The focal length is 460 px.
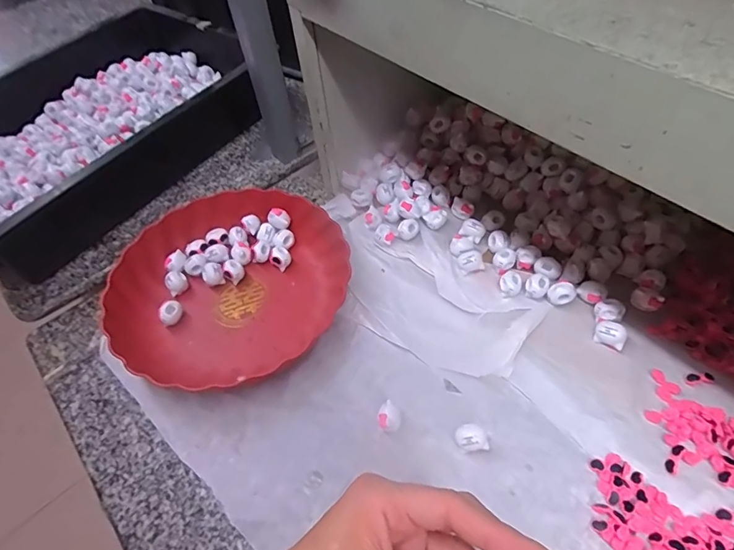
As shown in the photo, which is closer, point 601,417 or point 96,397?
point 601,417

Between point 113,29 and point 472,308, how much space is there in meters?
0.720

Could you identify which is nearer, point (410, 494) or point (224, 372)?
point (410, 494)

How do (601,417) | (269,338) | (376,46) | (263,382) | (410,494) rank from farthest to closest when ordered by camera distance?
(269,338), (263,382), (601,417), (376,46), (410,494)

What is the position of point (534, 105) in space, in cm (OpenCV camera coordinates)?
(9.9, -10.0, 27.1)

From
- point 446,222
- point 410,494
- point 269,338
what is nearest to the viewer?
point 410,494

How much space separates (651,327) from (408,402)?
23.9 centimetres

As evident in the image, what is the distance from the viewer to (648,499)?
0.355 metres

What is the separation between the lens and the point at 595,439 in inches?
15.21

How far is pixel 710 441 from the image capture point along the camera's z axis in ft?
1.182

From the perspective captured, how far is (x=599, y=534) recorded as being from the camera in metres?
0.347

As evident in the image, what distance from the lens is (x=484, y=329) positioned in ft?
1.467

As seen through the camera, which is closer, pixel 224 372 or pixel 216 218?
pixel 224 372

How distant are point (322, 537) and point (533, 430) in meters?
0.249

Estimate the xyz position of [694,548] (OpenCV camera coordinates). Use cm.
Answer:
(23.6, 19.8, 33.2)

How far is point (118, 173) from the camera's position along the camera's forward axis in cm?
54.5

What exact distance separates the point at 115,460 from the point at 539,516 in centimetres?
36.5

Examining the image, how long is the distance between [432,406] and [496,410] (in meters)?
0.056

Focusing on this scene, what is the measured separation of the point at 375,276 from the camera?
1.667 feet

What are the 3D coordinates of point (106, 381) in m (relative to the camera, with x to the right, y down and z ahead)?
(-0.262, 0.107, 0.461)

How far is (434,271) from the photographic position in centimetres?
48.3

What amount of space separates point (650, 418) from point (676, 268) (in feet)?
0.546

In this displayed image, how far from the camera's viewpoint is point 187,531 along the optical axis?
1.217 feet
